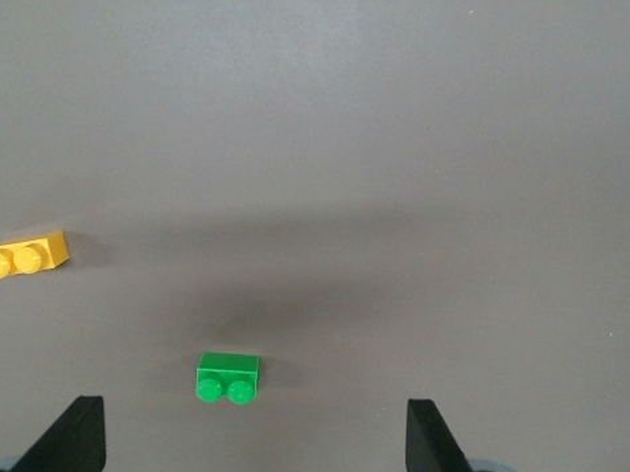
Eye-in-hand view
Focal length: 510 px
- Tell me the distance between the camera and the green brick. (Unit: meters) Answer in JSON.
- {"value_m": 0.528}
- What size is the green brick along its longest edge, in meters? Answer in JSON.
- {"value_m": 0.061}
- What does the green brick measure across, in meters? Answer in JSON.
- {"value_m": 0.042}
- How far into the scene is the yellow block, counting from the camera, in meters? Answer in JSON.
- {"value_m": 0.494}
